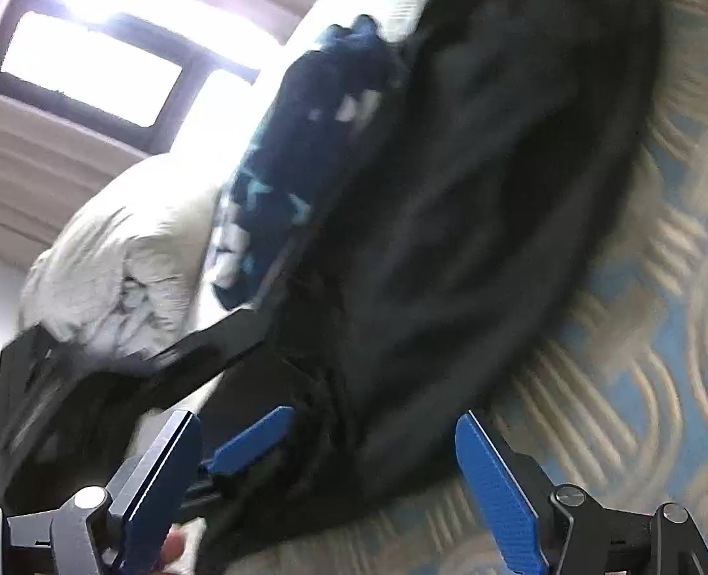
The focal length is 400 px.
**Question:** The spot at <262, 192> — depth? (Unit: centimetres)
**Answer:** Around 37.2 centimetres.

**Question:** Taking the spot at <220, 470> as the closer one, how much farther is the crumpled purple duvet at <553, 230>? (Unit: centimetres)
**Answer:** I can't spot any crumpled purple duvet.

